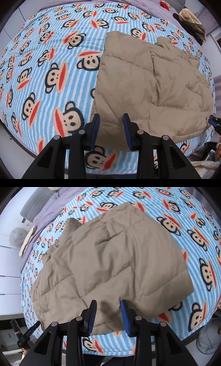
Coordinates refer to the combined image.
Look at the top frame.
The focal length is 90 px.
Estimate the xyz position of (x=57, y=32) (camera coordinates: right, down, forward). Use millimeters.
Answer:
(-210, -243, 215)

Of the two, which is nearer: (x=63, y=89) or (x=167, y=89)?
(x=167, y=89)

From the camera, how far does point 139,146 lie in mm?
61

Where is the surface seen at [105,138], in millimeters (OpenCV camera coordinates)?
(-9, 75, 130)

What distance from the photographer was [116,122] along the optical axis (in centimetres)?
13.3

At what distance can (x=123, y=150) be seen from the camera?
12.9 cm

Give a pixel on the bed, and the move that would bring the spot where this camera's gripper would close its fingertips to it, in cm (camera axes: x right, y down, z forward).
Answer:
(41, 71), offset (-19.8, -9.9, 4.5)

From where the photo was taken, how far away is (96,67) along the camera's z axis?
0.207m

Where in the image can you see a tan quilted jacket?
(149, 88)

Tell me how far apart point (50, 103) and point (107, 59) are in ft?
0.521

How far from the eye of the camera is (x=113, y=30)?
24.8 cm

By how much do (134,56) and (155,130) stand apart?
0.496 ft

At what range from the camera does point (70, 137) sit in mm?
69

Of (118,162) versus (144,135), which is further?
(118,162)

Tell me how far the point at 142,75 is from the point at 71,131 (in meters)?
0.177

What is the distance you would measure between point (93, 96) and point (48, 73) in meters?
0.144

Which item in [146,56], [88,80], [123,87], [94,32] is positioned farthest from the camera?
[94,32]

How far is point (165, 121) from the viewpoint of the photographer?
148mm

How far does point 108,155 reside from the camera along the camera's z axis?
0.145 metres
